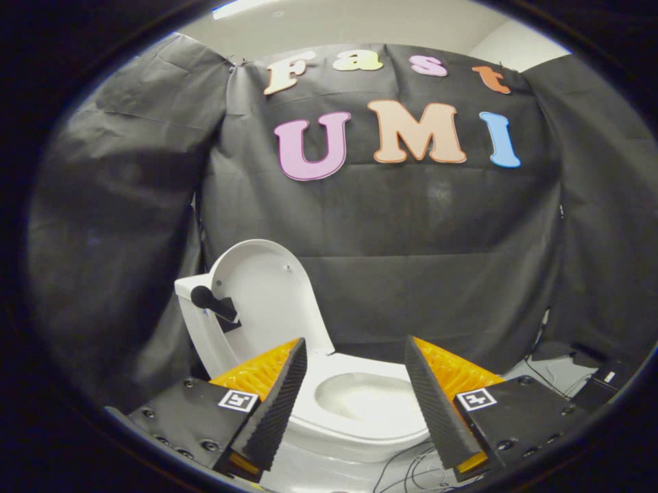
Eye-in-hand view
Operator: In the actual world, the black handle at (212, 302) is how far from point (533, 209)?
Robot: About 109.7cm
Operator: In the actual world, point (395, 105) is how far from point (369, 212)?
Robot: About 47.9cm
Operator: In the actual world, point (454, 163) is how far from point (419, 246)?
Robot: About 37.0cm
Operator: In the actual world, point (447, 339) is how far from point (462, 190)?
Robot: About 67.3cm
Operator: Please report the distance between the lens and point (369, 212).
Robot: About 74.6cm
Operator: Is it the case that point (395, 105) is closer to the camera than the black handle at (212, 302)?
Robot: No
